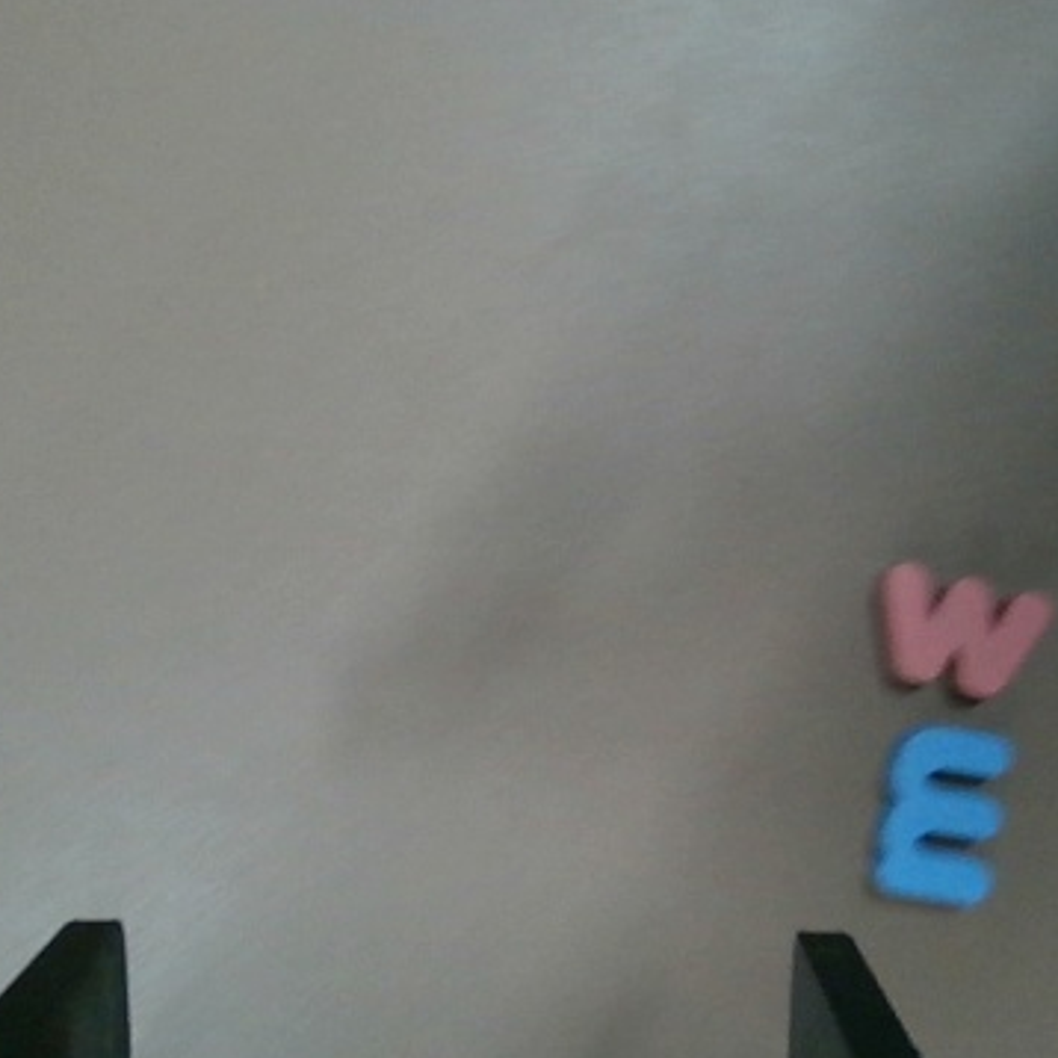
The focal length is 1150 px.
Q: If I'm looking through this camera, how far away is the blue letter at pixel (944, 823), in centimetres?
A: 24.5 centimetres
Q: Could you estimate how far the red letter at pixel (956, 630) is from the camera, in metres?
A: 0.245 metres
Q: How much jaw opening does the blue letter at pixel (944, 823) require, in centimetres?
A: 2.6 centimetres
